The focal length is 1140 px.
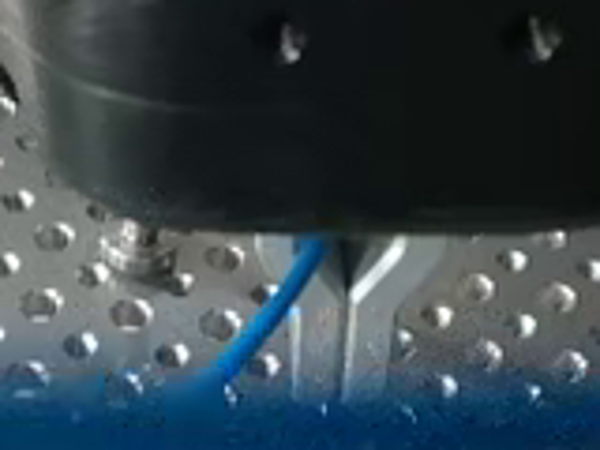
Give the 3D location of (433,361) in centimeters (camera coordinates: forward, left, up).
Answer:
(25.7, -3.0, -3.1)

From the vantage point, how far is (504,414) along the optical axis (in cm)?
25.0

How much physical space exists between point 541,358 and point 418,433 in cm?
3.8

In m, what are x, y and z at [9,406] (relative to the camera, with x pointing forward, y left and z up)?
(0.231, 0.060, -0.037)

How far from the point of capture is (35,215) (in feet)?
0.87

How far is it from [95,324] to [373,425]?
6.4 cm

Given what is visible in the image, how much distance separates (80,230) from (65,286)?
1.7cm

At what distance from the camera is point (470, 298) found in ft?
0.90

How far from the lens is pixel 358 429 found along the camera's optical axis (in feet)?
0.79

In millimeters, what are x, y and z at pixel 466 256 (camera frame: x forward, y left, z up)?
(279, -41, -8)

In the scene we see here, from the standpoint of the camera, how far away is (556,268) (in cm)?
28.2

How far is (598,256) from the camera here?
28.6 cm

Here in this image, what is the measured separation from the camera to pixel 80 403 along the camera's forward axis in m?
0.23

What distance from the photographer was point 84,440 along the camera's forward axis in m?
0.23

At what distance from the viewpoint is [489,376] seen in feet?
0.84
